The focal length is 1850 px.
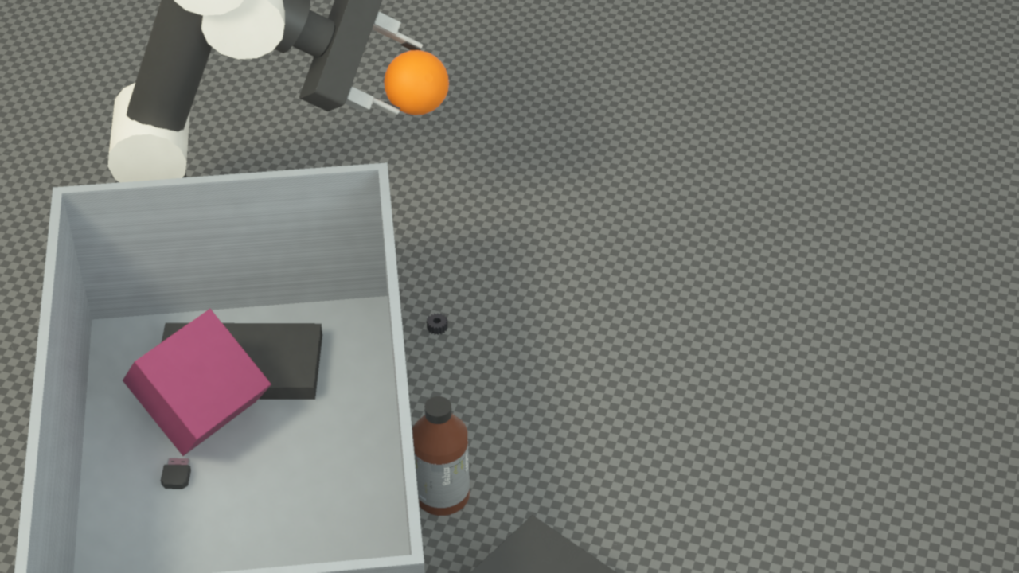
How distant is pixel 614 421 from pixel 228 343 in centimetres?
47.2

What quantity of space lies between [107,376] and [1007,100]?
1326 millimetres

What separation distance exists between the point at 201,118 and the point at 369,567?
1.022m

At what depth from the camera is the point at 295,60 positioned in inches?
107.82

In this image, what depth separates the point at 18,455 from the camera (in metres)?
2.205

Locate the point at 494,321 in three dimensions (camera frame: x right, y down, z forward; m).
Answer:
(-0.019, 0.045, 2.357)

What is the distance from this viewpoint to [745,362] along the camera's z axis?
2.306m

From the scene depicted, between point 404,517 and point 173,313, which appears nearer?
point 404,517

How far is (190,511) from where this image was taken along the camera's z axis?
214.1cm

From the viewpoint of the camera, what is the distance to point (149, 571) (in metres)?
2.081

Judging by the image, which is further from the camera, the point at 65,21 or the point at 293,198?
the point at 65,21

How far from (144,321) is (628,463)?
0.649 metres

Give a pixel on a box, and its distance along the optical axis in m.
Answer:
[196,381], 2.158 m

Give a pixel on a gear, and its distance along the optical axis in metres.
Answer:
(437, 324), 2.337 metres

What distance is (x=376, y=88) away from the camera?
2.690m

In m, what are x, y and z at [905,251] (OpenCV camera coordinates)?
(0.523, -0.046, 2.444)

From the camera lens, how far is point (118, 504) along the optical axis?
2149 mm

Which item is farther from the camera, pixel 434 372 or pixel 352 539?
pixel 434 372

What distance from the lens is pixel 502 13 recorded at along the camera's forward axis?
9.244 ft
